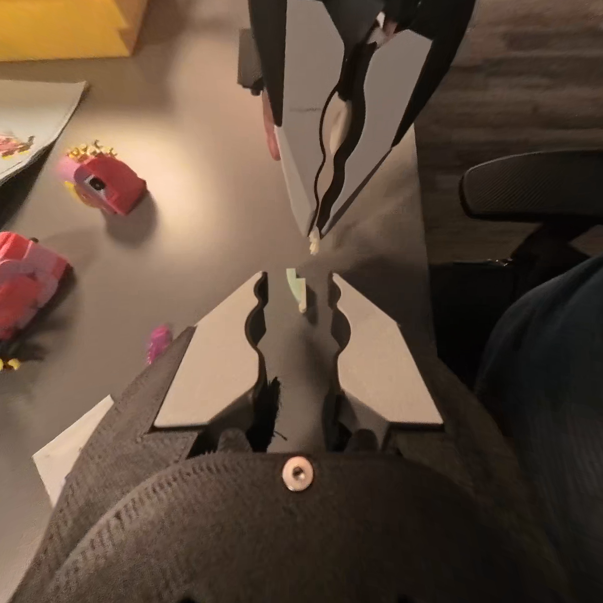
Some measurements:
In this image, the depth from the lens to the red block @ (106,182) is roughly 18.5cm.
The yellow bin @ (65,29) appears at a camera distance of 25.4cm.
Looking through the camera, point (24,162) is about 21.9cm away.
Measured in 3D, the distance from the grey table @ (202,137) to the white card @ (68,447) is 25.6cm.
